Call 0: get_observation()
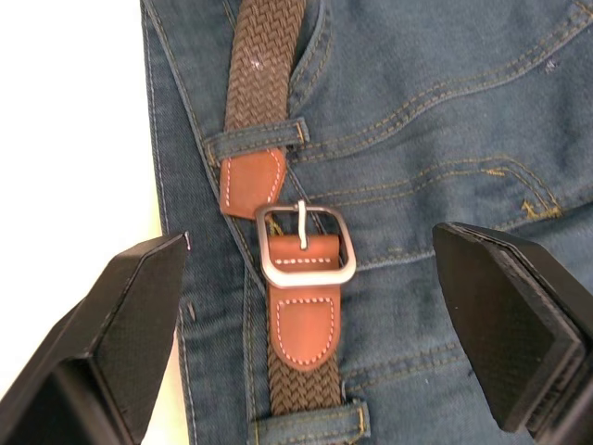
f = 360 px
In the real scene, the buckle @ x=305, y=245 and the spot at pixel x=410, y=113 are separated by 0.094m, point to point.
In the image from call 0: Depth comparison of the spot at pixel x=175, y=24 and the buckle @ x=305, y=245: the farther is the spot at pixel x=175, y=24.
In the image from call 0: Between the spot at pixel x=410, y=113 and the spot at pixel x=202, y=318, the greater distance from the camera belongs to the spot at pixel x=410, y=113.
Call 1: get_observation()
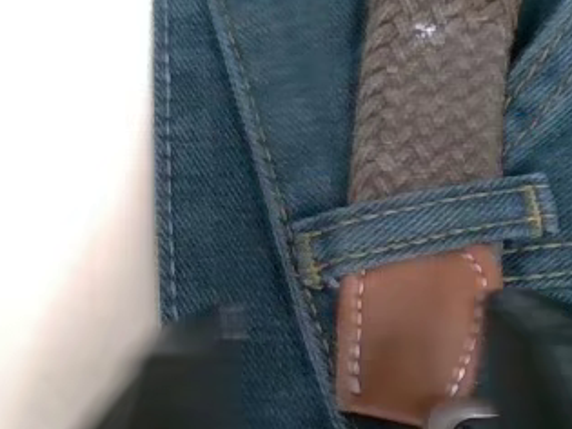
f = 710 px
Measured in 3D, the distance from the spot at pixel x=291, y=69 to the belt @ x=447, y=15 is 0.033m.
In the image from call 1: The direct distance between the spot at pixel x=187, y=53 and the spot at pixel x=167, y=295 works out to 0.052m.
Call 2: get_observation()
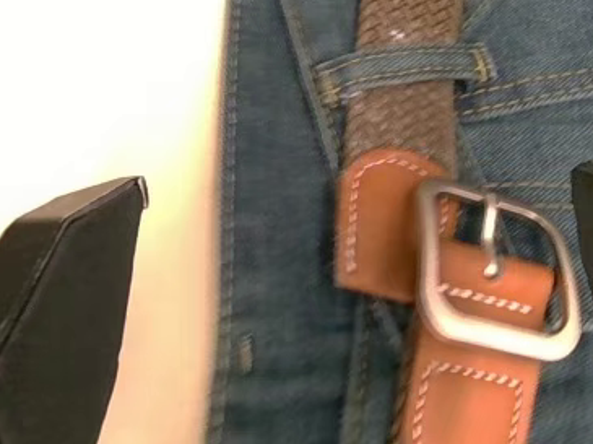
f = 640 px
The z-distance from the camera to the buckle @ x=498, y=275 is 0.130m.
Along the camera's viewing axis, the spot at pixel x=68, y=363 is 0.076m out.
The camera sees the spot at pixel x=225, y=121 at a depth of 0.164m.
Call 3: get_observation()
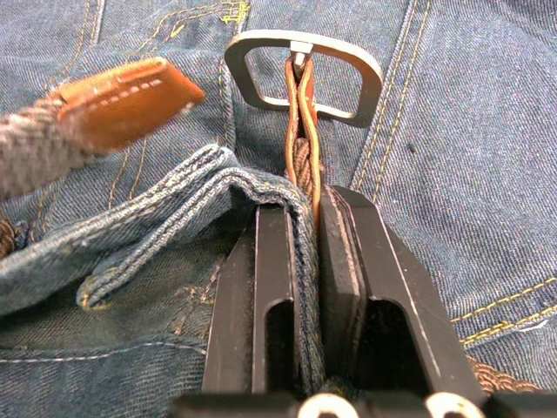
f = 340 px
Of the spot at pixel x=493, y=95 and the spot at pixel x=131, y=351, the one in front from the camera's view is the spot at pixel x=131, y=351.
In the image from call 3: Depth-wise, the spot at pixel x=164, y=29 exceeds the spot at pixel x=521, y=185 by 0.054m.
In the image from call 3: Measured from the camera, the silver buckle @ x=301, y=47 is 0.091m away.
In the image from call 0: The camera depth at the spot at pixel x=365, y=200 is 0.175m.
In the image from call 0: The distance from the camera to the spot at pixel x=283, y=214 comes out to 0.160m.
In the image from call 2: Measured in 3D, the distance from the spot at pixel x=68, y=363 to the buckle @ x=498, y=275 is 0.086m.
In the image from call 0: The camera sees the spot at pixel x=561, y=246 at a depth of 0.182m.
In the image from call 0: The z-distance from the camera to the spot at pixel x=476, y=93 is 0.194m.
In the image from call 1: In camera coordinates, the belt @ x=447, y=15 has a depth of 0.137m.
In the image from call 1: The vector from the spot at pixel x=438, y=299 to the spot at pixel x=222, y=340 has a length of 0.048m.
